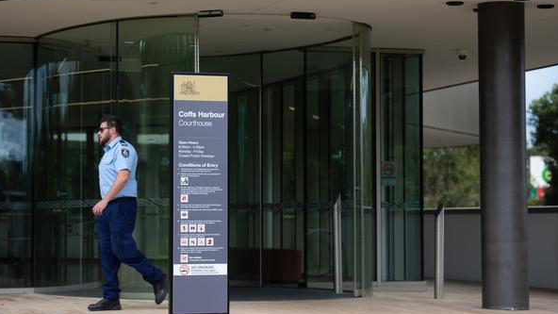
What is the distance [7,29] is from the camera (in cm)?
1348

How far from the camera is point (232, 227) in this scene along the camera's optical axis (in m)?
15.7

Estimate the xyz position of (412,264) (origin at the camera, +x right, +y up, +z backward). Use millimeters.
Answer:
(1769, -1425, -15167)

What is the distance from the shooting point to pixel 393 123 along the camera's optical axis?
600 inches

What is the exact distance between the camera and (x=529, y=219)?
1618 centimetres

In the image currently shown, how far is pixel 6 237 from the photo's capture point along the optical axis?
1393 cm

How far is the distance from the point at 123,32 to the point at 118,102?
0.79 meters

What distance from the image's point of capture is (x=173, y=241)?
876 cm

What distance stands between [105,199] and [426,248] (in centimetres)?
1022

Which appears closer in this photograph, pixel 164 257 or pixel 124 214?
pixel 124 214

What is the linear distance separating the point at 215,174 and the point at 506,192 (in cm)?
396

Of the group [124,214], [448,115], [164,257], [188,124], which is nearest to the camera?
[188,124]

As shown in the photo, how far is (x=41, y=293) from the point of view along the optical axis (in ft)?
44.9

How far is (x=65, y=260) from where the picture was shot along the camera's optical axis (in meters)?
13.5

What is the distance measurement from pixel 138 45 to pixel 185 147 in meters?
4.10

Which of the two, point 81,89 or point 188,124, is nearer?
point 188,124

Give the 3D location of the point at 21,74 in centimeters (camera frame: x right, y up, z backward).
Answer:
(-318, 102, -1409)

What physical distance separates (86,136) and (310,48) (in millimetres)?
3072

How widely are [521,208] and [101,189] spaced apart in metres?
4.28

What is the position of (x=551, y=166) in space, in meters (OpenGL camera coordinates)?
(13.76, -0.47, -57.68)

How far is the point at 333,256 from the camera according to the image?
13.9 m

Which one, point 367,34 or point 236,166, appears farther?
point 236,166

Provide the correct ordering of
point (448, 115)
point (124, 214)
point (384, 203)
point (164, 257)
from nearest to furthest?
point (124, 214) < point (164, 257) < point (384, 203) < point (448, 115)
